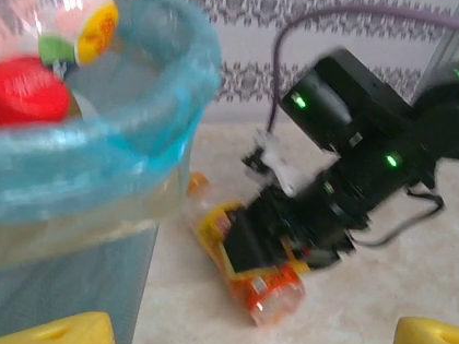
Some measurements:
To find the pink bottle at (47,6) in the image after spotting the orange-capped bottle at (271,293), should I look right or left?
left
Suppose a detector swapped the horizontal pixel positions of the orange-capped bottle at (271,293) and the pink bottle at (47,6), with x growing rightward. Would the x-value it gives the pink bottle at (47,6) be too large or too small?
too large
